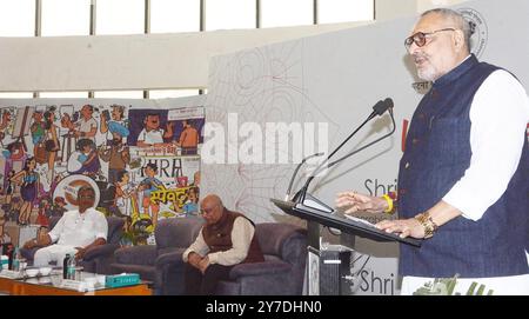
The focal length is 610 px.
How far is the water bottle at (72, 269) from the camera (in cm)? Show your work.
Opposite edges: (72, 255), (71, 279)
True size: about 18.5 cm
Size in pixels = sqrt((72 - 71)^2 + (279 - 255)^2) = 24 px
Distance from the camera = focal length * true size / size in pixels = 610 * 18.5 / 24 = 470.2 cm
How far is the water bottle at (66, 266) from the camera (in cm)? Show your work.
Opposite edges: (67, 253), (66, 279)
True size: about 20.4 cm
Size in pixels = sqrt((67 - 66)^2 + (279 - 253)^2) = 26 px
Distance from the camera = focal length * true size / size in pixels = 610 * 20.4 / 26 = 478.6 cm
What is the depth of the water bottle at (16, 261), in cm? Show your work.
Opposite edges: (15, 249), (14, 270)
True size: about 17.6 cm
Size in pixels = sqrt((15 - 14)^2 + (270 - 249)^2) = 21 px
Distance from the camera = focal length * true size / size in pixels = 610 * 17.6 / 21 = 511.2 cm
